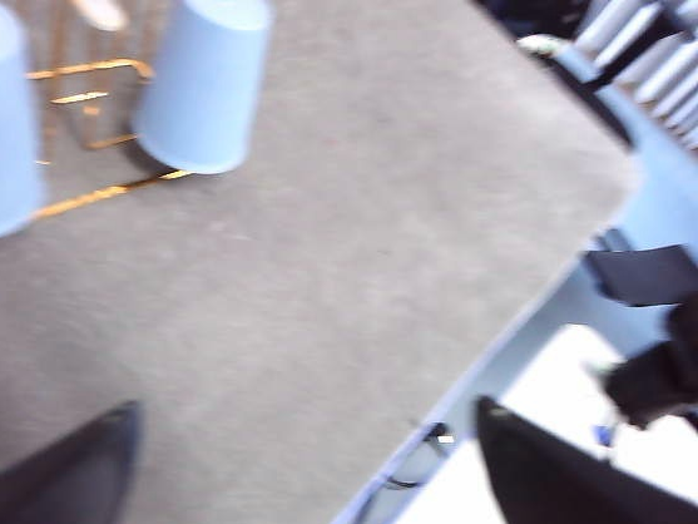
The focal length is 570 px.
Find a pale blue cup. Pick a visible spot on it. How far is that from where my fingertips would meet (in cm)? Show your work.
Where the fingertips would meet: pixel (305, 416), depth ≈ 13.3 cm
Pale blue cup: pixel (194, 115), depth ≈ 37.8 cm
Forward = object depth − fingertip depth = 37.8 − 13.3 = 24.5 cm
Right of the fingertips ≈ -7.4 cm
Down from the fingertips ≈ -15.0 cm
Straight-line distance = √(forward² + right² + down²) = √(24.5² + (-7.4)² + (-15.0)²) = 29.7 cm
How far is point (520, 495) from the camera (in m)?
0.110
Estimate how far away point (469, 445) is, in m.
0.435
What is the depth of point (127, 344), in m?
0.369
